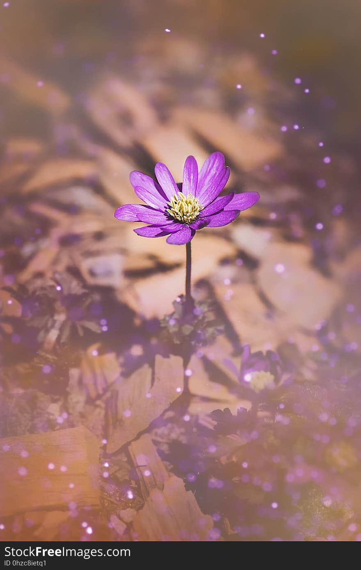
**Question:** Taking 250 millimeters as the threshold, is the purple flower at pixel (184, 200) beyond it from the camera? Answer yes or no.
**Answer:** No.

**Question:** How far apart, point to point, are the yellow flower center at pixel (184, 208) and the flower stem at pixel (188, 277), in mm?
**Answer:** 18 millimeters.

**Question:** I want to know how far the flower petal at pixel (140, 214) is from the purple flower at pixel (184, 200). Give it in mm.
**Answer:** 12 millimeters.

